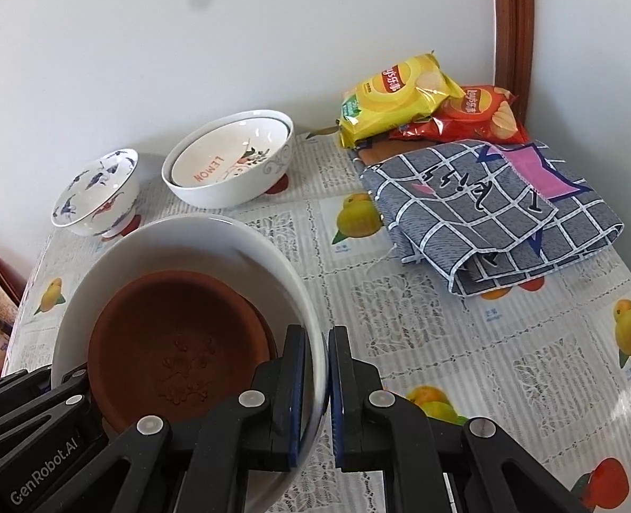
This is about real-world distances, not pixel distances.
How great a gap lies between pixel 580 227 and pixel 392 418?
336 mm

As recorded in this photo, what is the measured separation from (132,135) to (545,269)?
0.640 m

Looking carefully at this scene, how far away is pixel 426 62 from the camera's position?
0.374 metres

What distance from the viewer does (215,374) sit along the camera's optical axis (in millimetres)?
118

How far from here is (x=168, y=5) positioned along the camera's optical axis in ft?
1.121

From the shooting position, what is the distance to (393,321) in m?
0.290

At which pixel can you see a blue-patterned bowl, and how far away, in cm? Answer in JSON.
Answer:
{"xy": [98, 193], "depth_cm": 48.8}

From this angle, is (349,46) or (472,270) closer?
(472,270)

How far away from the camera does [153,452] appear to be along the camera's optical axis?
0.056m

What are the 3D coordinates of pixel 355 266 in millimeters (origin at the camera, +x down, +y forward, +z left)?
(10, 336, -41)

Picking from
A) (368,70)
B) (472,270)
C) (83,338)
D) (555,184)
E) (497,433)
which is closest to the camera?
(497,433)

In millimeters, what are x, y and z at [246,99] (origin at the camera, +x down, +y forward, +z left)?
(-261, 491, 116)

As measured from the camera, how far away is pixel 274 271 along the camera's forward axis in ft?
0.389

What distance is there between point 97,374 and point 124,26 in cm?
51.3

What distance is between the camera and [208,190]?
368mm

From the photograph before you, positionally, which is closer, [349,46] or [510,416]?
[510,416]

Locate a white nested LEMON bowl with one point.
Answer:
[230, 166]

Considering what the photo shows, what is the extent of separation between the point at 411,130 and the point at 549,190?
211 millimetres

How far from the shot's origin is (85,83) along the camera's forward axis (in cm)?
38.7

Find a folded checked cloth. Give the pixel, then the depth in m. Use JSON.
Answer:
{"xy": [496, 214], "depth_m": 0.307}

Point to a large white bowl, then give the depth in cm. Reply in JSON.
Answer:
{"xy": [183, 241], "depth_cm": 13.4}
